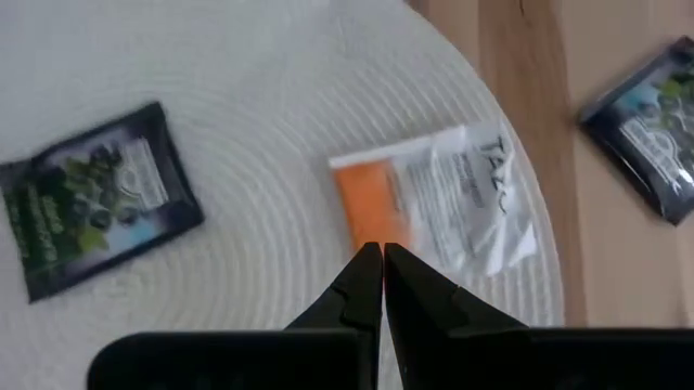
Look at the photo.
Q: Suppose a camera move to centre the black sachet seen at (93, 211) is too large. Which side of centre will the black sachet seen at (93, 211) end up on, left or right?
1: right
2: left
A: 1
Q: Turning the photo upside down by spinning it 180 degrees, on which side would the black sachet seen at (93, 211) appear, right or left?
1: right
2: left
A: 1
